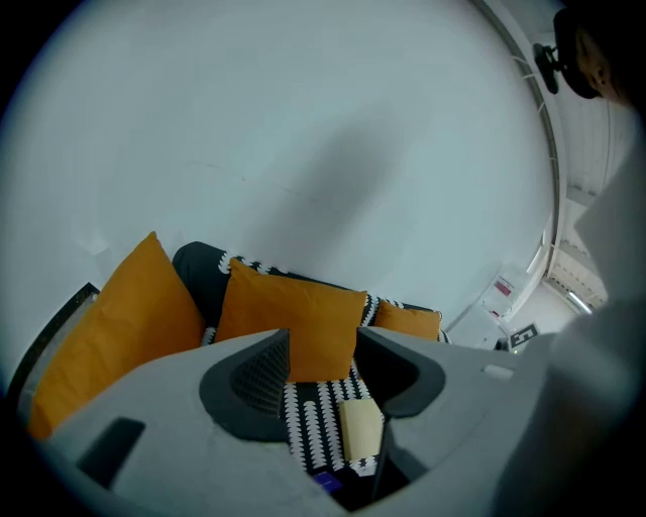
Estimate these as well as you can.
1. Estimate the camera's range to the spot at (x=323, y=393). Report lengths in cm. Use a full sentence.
The spot at (x=323, y=393) lies at roughly 46.8cm from the camera.
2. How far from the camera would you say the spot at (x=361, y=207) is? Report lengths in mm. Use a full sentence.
Seen from the camera, the spot at (x=361, y=207) lies at a depth of 521mm.
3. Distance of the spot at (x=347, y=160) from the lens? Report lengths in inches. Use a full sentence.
The camera is separated from the spot at (x=347, y=160) by 17.3in.
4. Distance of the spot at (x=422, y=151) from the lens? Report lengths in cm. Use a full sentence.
The spot at (x=422, y=151) appears at a camera distance of 44.3cm.
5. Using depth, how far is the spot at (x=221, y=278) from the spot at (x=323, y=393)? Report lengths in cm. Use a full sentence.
The Euclidean distance from the spot at (x=221, y=278) to the spot at (x=323, y=393) measures 58.0cm.
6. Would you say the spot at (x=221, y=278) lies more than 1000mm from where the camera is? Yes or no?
No
